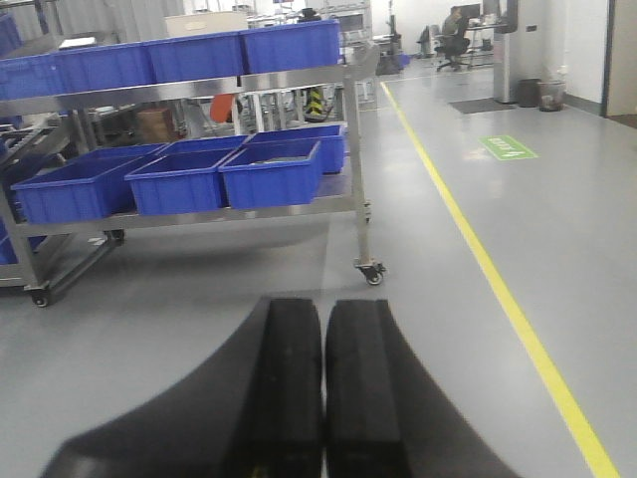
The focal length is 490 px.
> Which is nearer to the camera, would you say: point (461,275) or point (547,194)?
point (461,275)
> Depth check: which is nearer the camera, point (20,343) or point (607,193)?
point (20,343)
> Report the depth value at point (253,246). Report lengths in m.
2.48 m
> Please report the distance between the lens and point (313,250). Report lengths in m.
2.36 m
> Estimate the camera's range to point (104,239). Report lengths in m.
2.81 m
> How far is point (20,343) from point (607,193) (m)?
2.84 m
